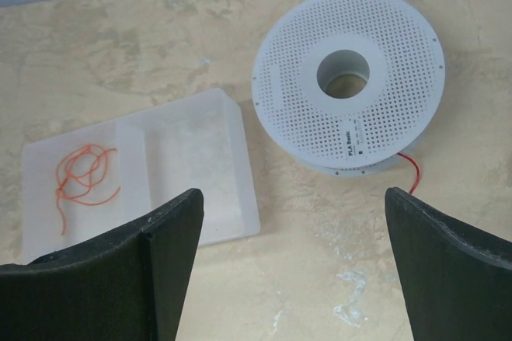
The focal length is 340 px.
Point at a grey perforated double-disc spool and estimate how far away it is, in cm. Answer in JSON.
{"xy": [355, 33], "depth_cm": 35.4}
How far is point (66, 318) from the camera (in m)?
0.06
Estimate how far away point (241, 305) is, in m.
0.40
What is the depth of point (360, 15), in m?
0.36
